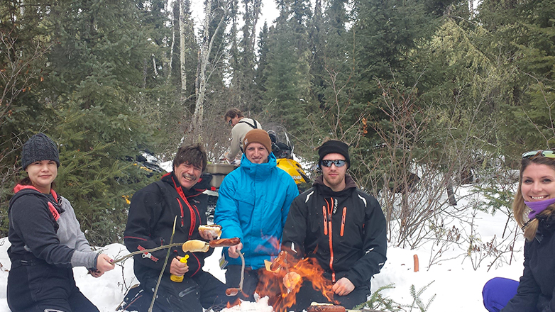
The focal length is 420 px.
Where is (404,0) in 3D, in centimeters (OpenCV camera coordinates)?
(263, -321, 878)

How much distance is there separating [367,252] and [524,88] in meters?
7.76

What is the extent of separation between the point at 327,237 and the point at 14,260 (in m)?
2.36

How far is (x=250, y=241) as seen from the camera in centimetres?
388

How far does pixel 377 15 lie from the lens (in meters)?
8.34

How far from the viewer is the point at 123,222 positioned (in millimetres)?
5729

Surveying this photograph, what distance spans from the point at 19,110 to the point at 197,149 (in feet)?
9.03

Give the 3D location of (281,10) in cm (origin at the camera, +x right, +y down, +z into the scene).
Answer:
(33, -1173, 3450)

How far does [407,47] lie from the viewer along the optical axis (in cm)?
845

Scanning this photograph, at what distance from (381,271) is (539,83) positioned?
11.3 ft

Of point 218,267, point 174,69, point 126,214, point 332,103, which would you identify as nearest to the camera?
point 218,267

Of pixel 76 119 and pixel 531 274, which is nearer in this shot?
pixel 531 274

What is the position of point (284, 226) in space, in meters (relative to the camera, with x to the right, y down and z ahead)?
(0.07, 0.62, 3.71)

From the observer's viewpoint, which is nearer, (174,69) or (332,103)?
(332,103)

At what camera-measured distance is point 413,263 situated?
4.36 metres

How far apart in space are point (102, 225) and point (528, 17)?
952 centimetres

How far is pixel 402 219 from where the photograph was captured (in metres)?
5.35

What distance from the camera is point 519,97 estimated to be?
10390 millimetres

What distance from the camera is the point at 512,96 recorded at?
10.3m

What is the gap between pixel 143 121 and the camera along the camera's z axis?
5.74 m

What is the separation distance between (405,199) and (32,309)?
13.6ft

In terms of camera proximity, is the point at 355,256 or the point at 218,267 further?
the point at 218,267

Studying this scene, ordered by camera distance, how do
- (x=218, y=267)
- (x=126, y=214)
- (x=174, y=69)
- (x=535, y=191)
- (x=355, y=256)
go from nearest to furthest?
1. (x=535, y=191)
2. (x=355, y=256)
3. (x=218, y=267)
4. (x=126, y=214)
5. (x=174, y=69)
